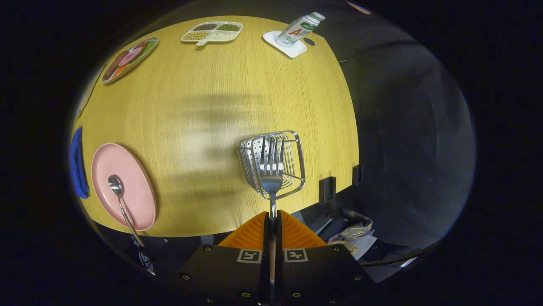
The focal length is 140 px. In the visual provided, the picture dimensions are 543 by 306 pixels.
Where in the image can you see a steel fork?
[272,170]

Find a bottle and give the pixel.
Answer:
(298, 28)

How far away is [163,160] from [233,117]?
171 millimetres

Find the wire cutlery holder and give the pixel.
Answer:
(296, 146)

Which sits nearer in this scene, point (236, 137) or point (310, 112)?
point (236, 137)

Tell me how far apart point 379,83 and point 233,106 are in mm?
749

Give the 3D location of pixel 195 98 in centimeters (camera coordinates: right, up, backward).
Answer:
(-15.8, 13.6, -21.7)

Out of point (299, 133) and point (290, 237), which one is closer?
point (290, 237)

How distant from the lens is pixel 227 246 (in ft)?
0.245

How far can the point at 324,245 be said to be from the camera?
0.074 meters

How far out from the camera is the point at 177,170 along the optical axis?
0.214 meters

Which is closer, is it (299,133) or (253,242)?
(253,242)

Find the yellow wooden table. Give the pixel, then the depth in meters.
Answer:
(212, 106), 0.236 meters

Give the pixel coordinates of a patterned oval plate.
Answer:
(129,59)

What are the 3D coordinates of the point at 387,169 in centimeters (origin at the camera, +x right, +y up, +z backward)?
(71.7, -8.2, -67.2)

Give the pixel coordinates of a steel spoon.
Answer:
(120,199)

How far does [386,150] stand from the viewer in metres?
0.640

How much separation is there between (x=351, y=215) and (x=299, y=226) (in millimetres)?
1269

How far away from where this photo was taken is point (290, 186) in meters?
0.334

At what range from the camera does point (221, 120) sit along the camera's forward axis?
24.8 centimetres

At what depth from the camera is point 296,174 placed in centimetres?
33.0

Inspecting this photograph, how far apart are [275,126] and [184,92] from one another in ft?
0.715

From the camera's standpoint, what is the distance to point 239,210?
273 millimetres
